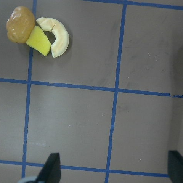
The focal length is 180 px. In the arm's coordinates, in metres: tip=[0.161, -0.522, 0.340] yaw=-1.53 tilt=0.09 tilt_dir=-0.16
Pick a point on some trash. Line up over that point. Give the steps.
Trash: at (37, 36)
Spot straight below the gripper: (103, 110)
Error right in the picture ≈ -0.164 m
Error up in the picture ≈ 0.201 m
Picture right, in the arm's axes = (cos(yaw), sin(yaw)) = (cos(-1.53), sin(-1.53)) = (0.041, -0.999)
Picture up, in the arm's axes = (-sin(yaw), cos(yaw)) = (0.999, 0.041)
Move = error right × picture right + error up × picture up = -0.164 × (0.041, -0.999) + 0.201 × (0.999, 0.041) = (0.194, 0.172) m
Target = tip + move = (0.161, -0.522) + (0.194, 0.172) = (0.355, -0.350) m
Length of the move = √(0.194² + 0.172²) = 0.259 m
Lined up already (within 0.02 m)? 0.259 ≥ 0.02, so no
